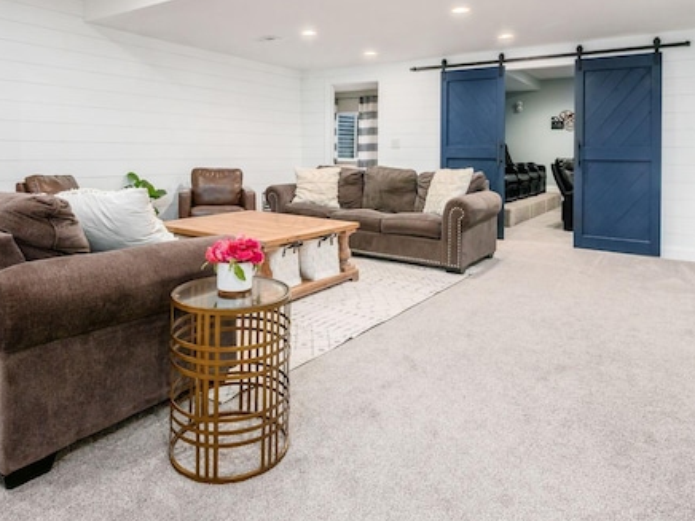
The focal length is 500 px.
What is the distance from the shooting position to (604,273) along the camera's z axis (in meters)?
4.49

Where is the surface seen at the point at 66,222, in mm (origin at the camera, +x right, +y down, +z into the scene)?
(-978, -141, 1806)

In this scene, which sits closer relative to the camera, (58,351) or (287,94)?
(58,351)

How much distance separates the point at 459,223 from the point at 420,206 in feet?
3.05

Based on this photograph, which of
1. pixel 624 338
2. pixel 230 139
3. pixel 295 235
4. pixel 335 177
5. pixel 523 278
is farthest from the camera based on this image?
pixel 230 139

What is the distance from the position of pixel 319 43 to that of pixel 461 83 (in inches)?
75.4

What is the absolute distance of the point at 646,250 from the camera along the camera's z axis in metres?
5.25

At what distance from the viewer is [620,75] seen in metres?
5.16

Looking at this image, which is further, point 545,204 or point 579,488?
point 545,204

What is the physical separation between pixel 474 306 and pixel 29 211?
2.69 metres

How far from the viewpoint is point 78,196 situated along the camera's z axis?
207cm

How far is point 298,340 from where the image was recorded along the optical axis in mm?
2913

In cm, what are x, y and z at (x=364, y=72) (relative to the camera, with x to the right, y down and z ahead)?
(26, -280, 721)

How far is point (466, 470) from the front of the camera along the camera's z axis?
5.66 ft

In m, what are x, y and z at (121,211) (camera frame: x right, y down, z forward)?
(-0.88, -0.20, 2.01)

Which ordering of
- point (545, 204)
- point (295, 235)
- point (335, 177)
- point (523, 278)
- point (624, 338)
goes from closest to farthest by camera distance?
point (624, 338)
point (295, 235)
point (523, 278)
point (335, 177)
point (545, 204)

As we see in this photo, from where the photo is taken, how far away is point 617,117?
5238mm

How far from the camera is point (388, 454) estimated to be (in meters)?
1.82

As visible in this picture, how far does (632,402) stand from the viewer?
2.15 metres

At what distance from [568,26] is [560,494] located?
474cm

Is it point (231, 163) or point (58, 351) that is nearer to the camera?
point (58, 351)

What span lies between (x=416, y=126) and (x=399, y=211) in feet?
6.95

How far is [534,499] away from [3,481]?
5.39ft
